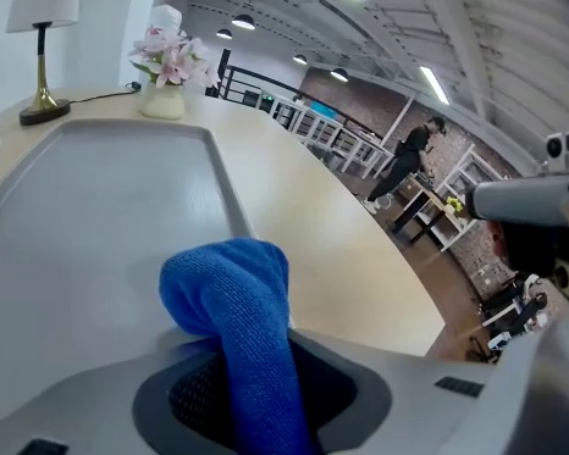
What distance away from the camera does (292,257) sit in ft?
0.655

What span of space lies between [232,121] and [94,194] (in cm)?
46.4

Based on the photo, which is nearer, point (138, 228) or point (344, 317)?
point (138, 228)

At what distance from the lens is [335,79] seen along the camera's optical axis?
5.086 meters

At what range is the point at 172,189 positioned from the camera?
0.173 meters

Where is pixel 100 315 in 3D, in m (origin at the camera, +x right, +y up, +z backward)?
(-0.110, -0.053, -0.072)

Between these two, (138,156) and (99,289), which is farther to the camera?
(138,156)

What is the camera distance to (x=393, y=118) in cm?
441.4

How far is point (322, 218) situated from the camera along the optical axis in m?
0.290

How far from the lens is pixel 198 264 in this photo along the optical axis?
93 mm

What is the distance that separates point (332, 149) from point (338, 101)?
2895 mm

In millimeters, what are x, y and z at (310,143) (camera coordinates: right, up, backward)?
(550, 1688, -3600)

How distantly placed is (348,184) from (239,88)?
3026 mm

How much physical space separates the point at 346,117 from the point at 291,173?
4.487 meters

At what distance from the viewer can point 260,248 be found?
11.5 cm

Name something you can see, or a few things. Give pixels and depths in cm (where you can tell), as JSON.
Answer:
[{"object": "tray", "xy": [70, 212]}, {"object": "blue cloth", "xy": [224, 279], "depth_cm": 9.0}]

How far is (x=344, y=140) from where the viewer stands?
4017 millimetres

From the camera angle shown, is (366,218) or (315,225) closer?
(315,225)
